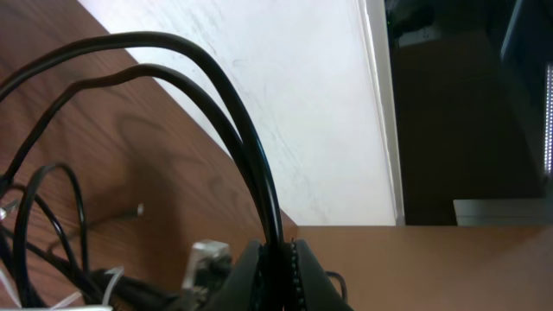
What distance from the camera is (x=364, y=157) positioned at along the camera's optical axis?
24.53 inches

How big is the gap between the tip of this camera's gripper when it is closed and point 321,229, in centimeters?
98.9

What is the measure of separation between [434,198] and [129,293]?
3.893ft

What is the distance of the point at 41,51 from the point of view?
1.087 feet

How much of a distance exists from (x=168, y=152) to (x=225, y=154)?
180 mm

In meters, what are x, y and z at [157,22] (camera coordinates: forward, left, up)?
(0.387, 0.168, 0.186)

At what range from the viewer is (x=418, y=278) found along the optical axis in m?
0.85

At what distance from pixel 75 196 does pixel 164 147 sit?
169mm

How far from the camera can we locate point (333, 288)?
63 millimetres

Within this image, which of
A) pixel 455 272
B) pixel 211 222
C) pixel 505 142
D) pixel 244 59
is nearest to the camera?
pixel 244 59

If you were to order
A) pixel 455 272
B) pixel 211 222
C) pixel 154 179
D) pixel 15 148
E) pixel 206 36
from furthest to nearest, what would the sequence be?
1. pixel 455 272
2. pixel 211 222
3. pixel 154 179
4. pixel 206 36
5. pixel 15 148

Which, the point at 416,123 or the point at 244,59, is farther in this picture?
the point at 416,123

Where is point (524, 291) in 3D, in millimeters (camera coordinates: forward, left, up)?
(752, -666, -366)

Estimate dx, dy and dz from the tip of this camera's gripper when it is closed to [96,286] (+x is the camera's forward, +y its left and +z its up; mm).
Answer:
(160, 167, -86)

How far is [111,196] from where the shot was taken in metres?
0.40

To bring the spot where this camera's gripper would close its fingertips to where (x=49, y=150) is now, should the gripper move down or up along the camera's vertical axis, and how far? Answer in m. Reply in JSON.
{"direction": "up", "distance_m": 0.040}

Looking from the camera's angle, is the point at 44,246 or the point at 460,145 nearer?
the point at 44,246

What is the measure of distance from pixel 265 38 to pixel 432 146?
2.826ft

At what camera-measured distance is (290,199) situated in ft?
2.90

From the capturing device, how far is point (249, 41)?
396 millimetres

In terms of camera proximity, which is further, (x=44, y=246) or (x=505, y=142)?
(x=505, y=142)

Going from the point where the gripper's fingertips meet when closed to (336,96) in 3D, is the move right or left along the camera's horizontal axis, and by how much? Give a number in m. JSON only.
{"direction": "right", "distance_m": 0.098}

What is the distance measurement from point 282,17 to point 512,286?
0.93m

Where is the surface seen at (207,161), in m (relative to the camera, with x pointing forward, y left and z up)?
(0.609, 0.153, -0.013)

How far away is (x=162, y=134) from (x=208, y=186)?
0.16 meters

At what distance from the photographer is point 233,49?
41.1 centimetres

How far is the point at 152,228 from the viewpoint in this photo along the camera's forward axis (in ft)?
1.52
